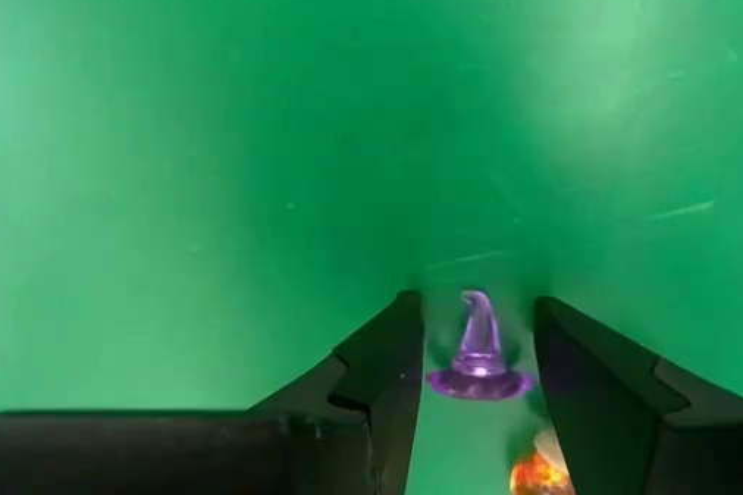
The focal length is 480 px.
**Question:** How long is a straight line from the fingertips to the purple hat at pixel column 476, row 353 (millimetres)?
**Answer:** 9

